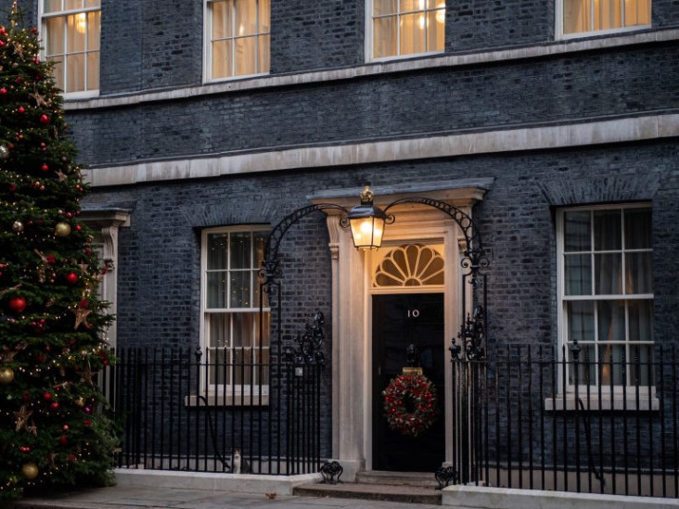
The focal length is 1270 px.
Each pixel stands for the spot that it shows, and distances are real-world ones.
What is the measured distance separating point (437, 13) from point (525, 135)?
193cm

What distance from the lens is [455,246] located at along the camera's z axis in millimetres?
13795

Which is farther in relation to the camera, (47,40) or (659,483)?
(47,40)

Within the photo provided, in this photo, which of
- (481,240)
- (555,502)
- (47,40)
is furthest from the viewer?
(47,40)

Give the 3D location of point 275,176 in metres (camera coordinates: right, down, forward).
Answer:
(-0.76, -0.93, 15.09)

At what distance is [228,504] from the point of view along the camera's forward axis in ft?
41.0

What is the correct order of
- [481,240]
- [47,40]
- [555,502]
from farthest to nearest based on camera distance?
[47,40], [481,240], [555,502]

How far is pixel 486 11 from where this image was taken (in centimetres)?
1399

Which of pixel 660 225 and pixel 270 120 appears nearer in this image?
pixel 660 225

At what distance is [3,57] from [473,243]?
5.52 metres

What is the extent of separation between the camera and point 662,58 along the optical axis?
12998mm

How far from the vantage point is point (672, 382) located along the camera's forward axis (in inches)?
475

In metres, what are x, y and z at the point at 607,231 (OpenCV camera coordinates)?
(2.81, -0.24, 13.39)

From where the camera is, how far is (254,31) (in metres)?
15.6

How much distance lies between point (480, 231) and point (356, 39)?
9.15ft

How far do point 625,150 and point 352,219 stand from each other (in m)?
2.90

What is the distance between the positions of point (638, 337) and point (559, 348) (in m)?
0.82

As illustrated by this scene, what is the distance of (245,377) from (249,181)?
239 cm

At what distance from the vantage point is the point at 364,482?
14031mm

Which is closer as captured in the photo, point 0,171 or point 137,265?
point 0,171

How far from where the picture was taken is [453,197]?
44.8 ft

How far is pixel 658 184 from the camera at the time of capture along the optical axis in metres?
12.9

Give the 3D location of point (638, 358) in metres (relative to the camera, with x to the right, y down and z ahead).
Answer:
(2.78, 0.97, 11.86)
